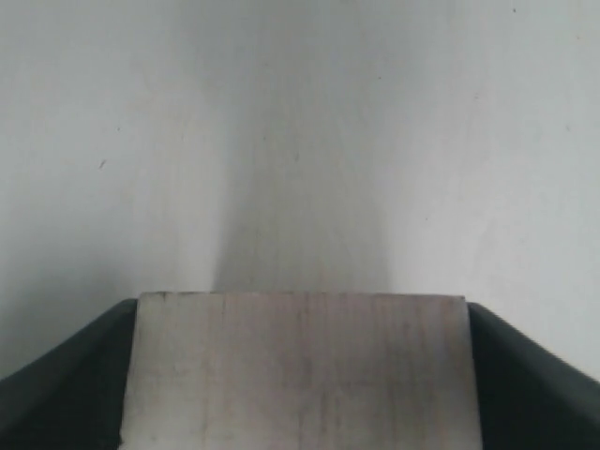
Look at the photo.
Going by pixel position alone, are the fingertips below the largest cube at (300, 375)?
no
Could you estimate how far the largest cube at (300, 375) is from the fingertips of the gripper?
24 mm
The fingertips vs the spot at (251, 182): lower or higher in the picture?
lower
